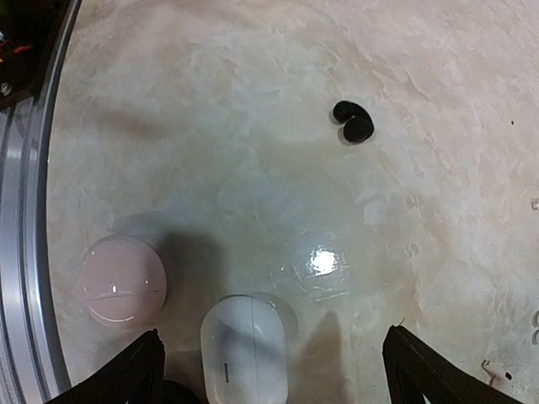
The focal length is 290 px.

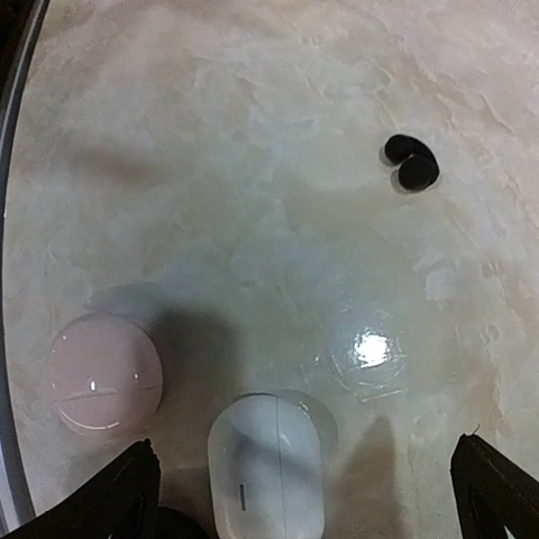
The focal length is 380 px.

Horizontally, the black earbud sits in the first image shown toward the right.
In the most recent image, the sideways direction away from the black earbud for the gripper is left.
